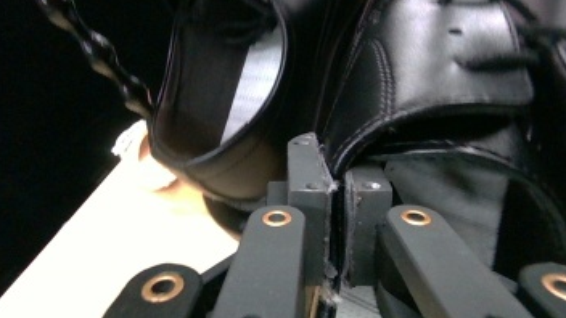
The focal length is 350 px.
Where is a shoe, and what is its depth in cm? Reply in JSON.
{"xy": [238, 18], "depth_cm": 22.3}
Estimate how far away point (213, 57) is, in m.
0.229
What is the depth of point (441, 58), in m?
0.091
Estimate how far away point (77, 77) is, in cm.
100.5
